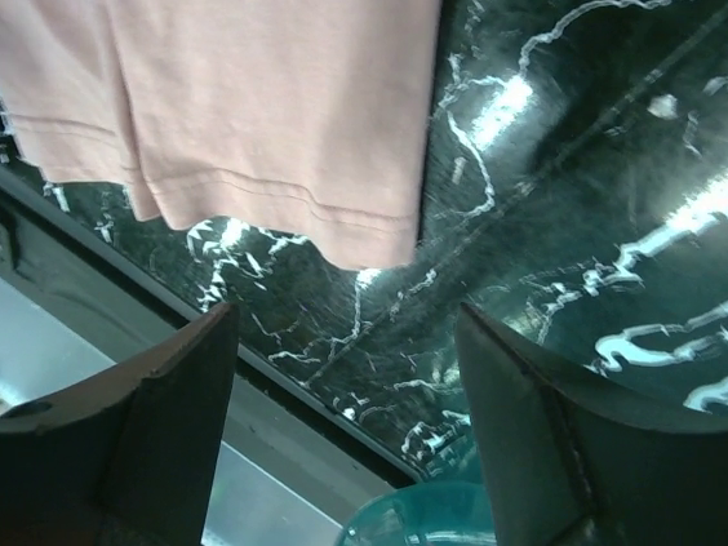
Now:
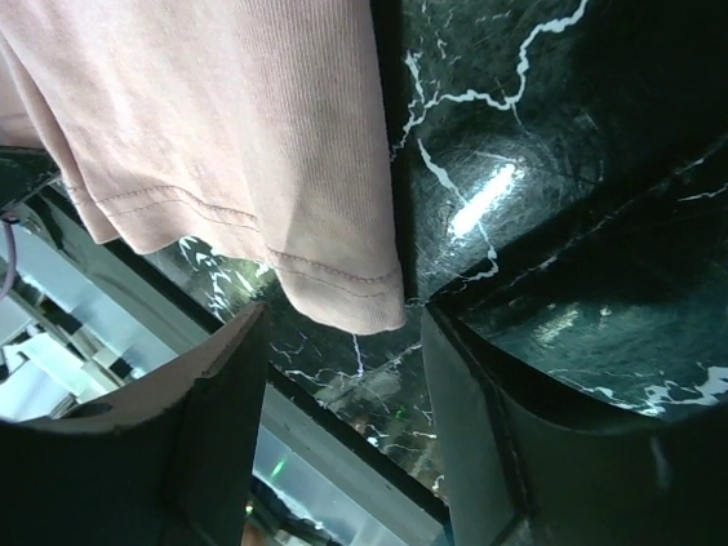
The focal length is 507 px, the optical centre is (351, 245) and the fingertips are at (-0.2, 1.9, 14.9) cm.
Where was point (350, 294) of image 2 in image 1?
[383, 233]
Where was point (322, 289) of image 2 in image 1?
[358, 233]
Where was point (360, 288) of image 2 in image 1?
[392, 226]
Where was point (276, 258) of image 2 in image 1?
[324, 212]
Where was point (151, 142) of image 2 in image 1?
[217, 128]
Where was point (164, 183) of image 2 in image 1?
[212, 167]
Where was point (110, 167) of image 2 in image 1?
[167, 152]
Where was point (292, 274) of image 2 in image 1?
[335, 224]
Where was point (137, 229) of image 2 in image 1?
[180, 206]
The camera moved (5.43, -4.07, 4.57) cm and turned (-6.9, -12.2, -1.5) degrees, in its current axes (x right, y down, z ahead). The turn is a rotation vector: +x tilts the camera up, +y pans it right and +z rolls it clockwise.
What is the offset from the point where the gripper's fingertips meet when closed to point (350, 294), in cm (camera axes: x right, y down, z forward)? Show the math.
Same point in image 1: (383, 233)
Lens distortion: small
Without the rotation = (383, 233) rotated by (6.9, 12.2, 1.5) degrees = (497, 172)
Disparity in x = 497 - 350 = 147 px
Pixels from centre = 497 - 351 = 146 px
Depth = (focal length * move right - pixels from centre * move ahead) / disparity = (507 * 5.43 - 146 * 4.57) / 147 = (2753.01 - 667.22) / 147 = 2085.79 / 147 = 14.2 cm
Right of the camera = (x - centre x) * depth / focal length = (350 - 351) * 14.2 / 507 = 0.0 cm
Down from the camera = (y - centre y) * depth / focal length = (294 - 245) * 14.2 / 507 = 1.4 cm
Offset = (right, down, depth) - fingertips = (0.0, 1.4, 14.2) - (-0.2, 1.9, 14.9) = (0.2, -0.5, -0.7) cm
Would the fingertips close on that exact spot? yes
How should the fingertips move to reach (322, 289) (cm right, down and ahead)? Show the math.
Same point in image 1: (358, 233)
Lens distortion: small
Without the rotation = (358, 233) rotated by (6.9, 12.2, 1.5) degrees = (470, 172)
Disparity in x = 470 - 322 = 148 px
Pixels from centre = 470 - 351 = 119 px
Depth = (focal length * move right - pixels from centre * move ahead) / disparity = (507 * 5.43 - 119 * 4.57) / 148 = (2753.01 - 543.83) / 148 = 2209.18 / 148 = 14.9 cm
Right of the camera = (x - centre x) * depth / focal length = (322 - 351) * 14.9 / 507 = -0.9 cm
Down from the camera = (y - centre y) * depth / focal length = (289 - 245) * 14.9 / 507 = 1.3 cm
Offset = (right, down, depth) - fingertips = (-0.9, 1.3, 14.9) - (-0.2, 1.9, 14.9) = (-0.7, -0.6, 0.0) cm
Would the fingertips close on that exact spot? yes
